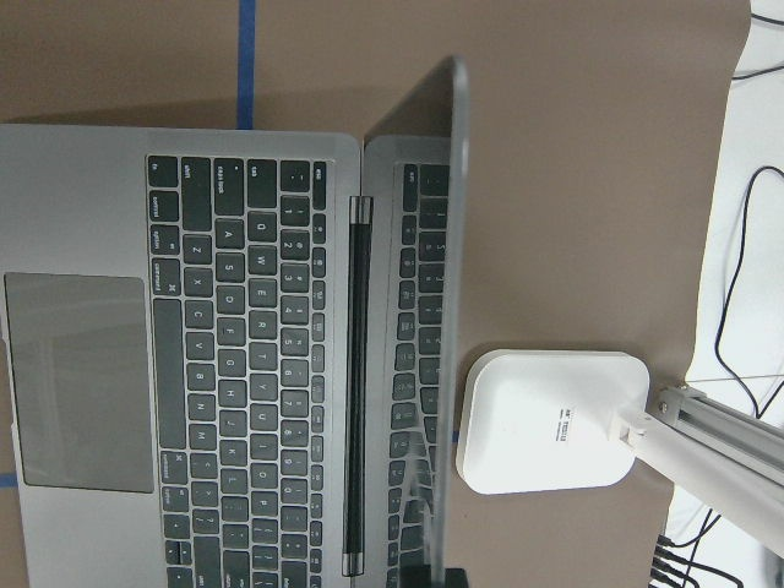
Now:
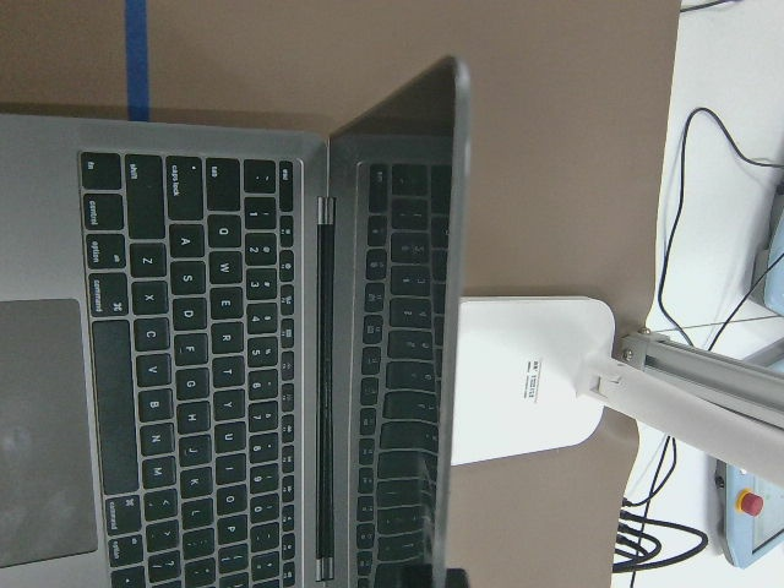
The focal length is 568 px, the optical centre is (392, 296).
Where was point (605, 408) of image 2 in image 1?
[635, 456]
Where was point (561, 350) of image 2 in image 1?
[594, 401]
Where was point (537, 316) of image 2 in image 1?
[572, 370]
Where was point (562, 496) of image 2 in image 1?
[594, 531]
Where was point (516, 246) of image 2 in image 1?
[556, 307]
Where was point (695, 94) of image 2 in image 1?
[760, 154]
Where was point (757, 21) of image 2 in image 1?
out of view
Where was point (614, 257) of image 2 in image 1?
[653, 317]
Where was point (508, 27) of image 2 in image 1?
[556, 120]
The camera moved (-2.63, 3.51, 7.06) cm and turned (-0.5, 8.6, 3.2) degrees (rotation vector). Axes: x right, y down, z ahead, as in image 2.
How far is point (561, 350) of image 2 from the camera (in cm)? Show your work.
Same point in image 1: (594, 401)
Lens distortion: small
With the camera's turn undone = (594, 401) rotated by (0.5, -8.6, -3.2) degrees = (507, 383)
Disparity in x = 507 - 561 = -54 px
Pixels from centre = 507 - 392 = 115 px
Depth = (focal length · move right - pixels from centre · move ahead) / disparity = (568 · (-2.63) - 115 · 7.06) / (-54) = (-1493.84 - 811.9) / (-54) = -2305.74 / (-54) = 42.7 cm
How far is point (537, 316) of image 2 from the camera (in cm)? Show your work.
Same point in image 1: (572, 370)
Lens distortion: small
With the camera's turn undone = (572, 370) rotated by (0.5, -8.6, -3.2) degrees = (485, 355)
Disparity in x = 485 - 537 = -52 px
Pixels from centre = 485 - 392 = 93 px
Depth = (focal length · move right - pixels from centre · move ahead) / disparity = (568 · (-2.63) - 93 · 7.06) / (-52) = (-1493.84 - 656.58) / (-52) = -2150.42 / (-52) = 41.4 cm
